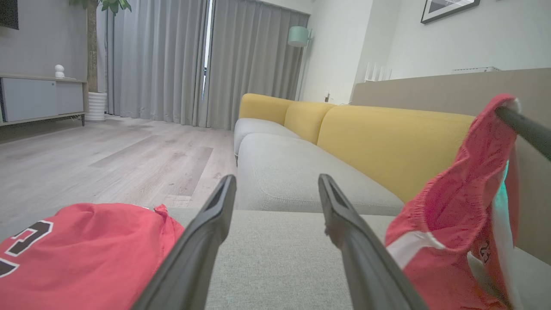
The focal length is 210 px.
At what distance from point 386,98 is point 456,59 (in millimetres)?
442

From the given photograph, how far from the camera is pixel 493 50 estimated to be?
1046mm

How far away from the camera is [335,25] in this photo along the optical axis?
2.329m

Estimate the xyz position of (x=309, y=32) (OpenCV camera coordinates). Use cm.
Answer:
(47.2, -186.8, 294.6)

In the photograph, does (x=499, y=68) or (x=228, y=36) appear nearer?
(x=499, y=68)

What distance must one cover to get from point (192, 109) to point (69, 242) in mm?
3475

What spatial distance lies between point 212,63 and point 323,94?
189.2 centimetres

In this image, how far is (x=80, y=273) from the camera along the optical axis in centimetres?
19.1

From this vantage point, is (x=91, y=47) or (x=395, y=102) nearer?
(x=395, y=102)

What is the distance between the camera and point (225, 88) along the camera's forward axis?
3.372 metres

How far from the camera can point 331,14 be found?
2.460 meters

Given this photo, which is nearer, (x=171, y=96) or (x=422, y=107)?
(x=422, y=107)

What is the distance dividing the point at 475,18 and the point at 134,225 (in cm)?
184.7

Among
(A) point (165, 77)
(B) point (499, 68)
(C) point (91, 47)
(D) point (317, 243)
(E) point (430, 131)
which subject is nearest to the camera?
(D) point (317, 243)

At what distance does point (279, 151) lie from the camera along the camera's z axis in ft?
3.414

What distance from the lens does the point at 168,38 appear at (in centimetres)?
302.9

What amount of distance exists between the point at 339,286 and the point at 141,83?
3798mm

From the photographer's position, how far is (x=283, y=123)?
2.788 m

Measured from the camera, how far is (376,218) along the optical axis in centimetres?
49.8

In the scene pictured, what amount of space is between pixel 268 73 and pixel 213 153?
78.39 inches

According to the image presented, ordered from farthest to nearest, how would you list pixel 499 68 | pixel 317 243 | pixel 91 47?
pixel 91 47 > pixel 499 68 > pixel 317 243

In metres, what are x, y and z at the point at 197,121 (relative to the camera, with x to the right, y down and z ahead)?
(-1.278, -0.711, 3.420)

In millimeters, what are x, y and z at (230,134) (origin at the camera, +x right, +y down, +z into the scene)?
(-695, -471, 3233)
